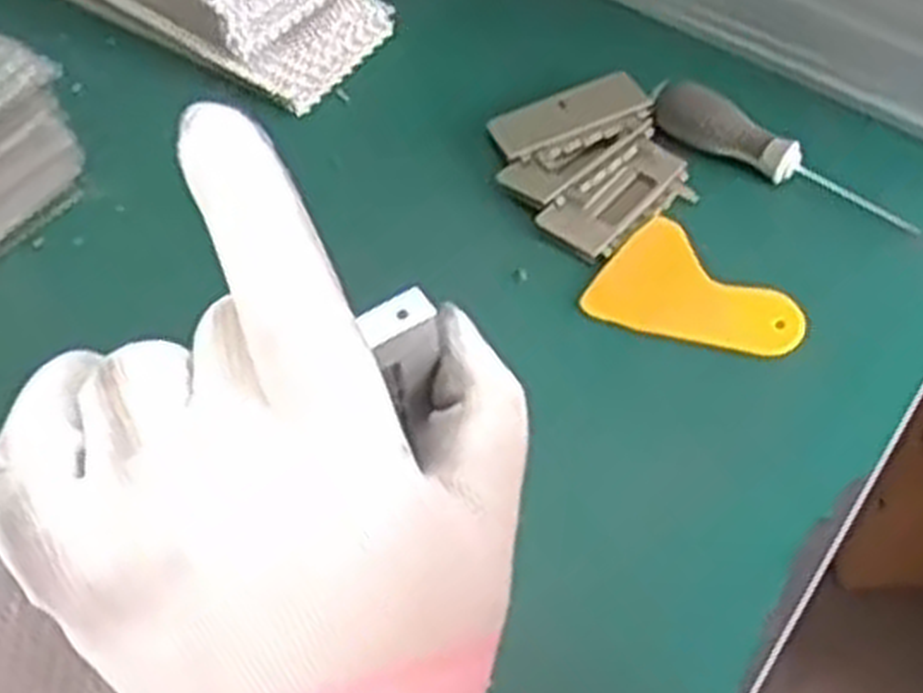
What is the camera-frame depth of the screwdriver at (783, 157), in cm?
64.8
